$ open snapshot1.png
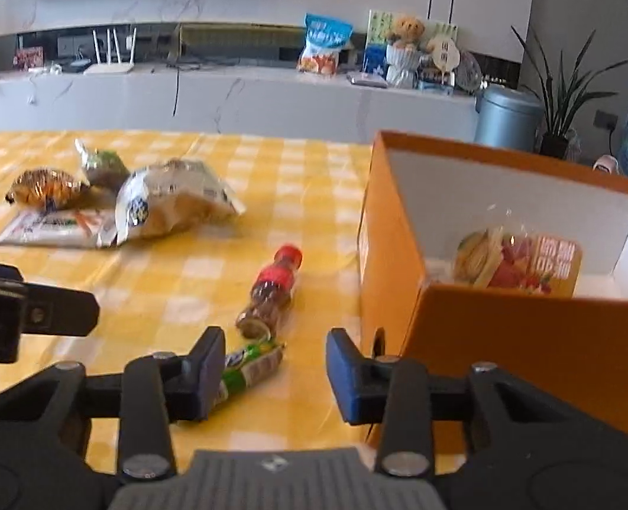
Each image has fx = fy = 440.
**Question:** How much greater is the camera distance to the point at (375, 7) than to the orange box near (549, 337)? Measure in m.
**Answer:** 1.42 meters

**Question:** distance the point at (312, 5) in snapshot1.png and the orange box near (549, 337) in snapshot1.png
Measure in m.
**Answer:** 1.75 meters

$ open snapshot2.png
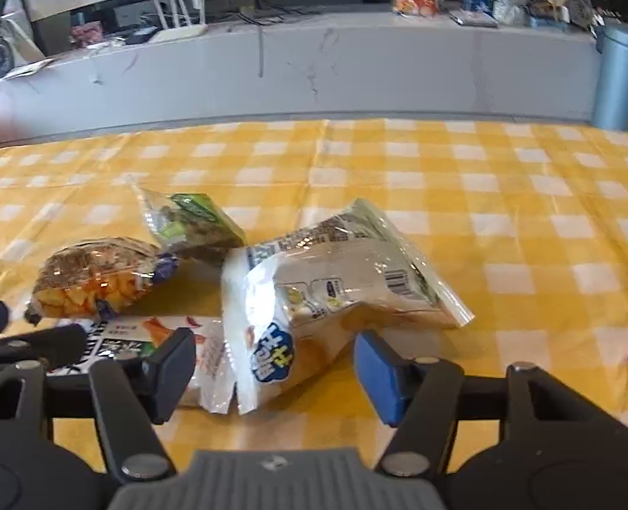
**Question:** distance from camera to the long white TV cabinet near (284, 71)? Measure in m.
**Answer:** 1.36 meters

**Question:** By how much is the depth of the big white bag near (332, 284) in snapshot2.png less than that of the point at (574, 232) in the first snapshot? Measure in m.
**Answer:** 0.18 meters

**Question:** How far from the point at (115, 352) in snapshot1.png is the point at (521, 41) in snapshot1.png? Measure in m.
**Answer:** 2.00 meters

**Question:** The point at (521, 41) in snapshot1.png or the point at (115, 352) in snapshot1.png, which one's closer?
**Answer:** the point at (115, 352) in snapshot1.png

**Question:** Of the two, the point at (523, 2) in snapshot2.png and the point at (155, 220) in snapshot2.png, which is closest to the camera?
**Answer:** the point at (155, 220) in snapshot2.png

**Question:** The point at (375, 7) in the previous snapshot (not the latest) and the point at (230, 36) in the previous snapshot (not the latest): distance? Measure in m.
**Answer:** 0.61 meters

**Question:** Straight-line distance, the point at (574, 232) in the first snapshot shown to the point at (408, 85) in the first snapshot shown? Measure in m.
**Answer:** 1.42 meters

